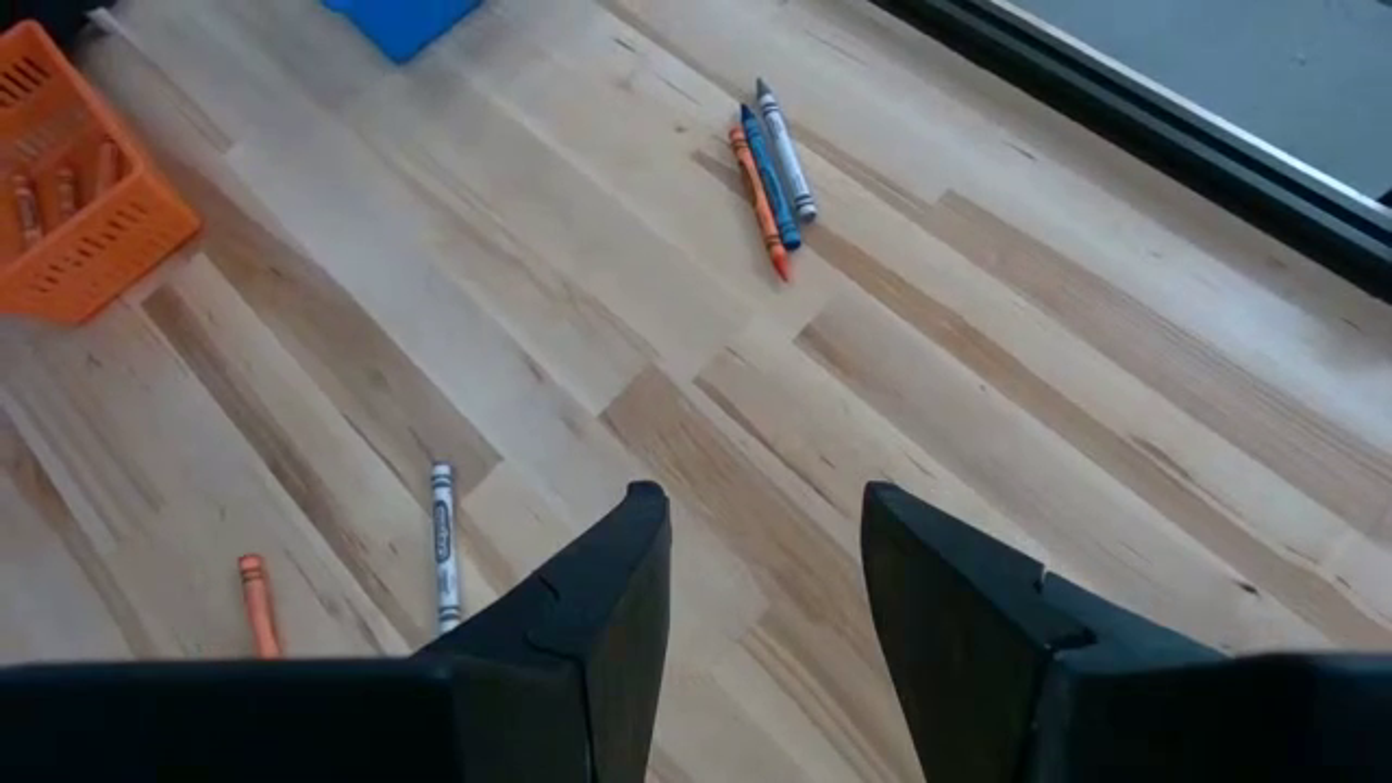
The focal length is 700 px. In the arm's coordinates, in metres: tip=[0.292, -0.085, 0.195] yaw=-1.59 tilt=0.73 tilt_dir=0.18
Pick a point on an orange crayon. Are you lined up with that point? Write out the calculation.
Orange crayon: pixel (736, 131)
Where the gripper would land if lowered straight down: (814, 599)
Error right in the image ≈ -0.031 m
Error up in the image ≈ 0.238 m
Image right, in the arm's axes = (cos(yaw), sin(yaw)) = (cos(-1.59), sin(-1.59)) = (-0.019, -1.000)
Image up, in the arm's axes = (-sin(yaw), cos(yaw)) = (1.000, -0.019)
Move = error right × image right + error up × image up = -0.031 × (-0.019, -1.000) + 0.238 × (1.000, -0.019) = (0.239, 0.026) m
Goal = tip + move = (0.292, -0.085) + (0.239, 0.026) = (0.531, -0.059) m
Length of the move = √(0.239² + 0.026²) = 0.240 m
Lined up (within 0.02 m)? 0.240 ≥ 0.02, so no
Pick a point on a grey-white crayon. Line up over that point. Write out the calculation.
Grey-white crayon: pixel (805, 205)
Where the gripper would land if lowered straight down: (814, 599)
Error right in the image ≈ 0.004 m
Error up in the image ≈ 0.189 m
Image right, in the arm's axes = (cos(yaw), sin(yaw)) = (cos(-1.59), sin(-1.59)) = (-0.019, -1.000)
Image up, in the arm's axes = (-sin(yaw), cos(yaw)) = (1.000, -0.019)
Move = error right × image right + error up × image up = 0.004 × (-0.019, -1.000) + 0.189 × (1.000, -0.019) = (0.189, -0.008) m
Goal = tip + move = (0.292, -0.085) + (0.189, -0.008) = (0.481, -0.093) m
Length of the move = √(0.189² + (-0.008)²) = 0.189 m
Lined up to begin with (within 0.02 m)? 0.189 ≥ 0.02, so no
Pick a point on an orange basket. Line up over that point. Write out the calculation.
Orange basket: pixel (66, 272)
Where the gripper would land if lowered straight down: (814, 599)
Error right in the image ≈ -0.382 m
Error up in the image ≈ 0.162 m
Image right, in the arm's axes = (cos(yaw), sin(yaw)) = (cos(-1.59), sin(-1.59)) = (-0.019, -1.000)
Image up, in the arm's axes = (-sin(yaw), cos(yaw)) = (1.000, -0.019)
Move = error right × image right + error up × image up = -0.382 × (-0.019, -1.000) + 0.162 × (1.000, -0.019) = (0.169, 0.379) m
Goal = tip + move = (0.292, -0.085) + (0.169, 0.379) = (0.461, 0.294) m
Length of the move = √(0.169² + 0.379²) = 0.415 m
Lined up to begin with (within 0.02 m)? 0.415 ≥ 0.02, so no
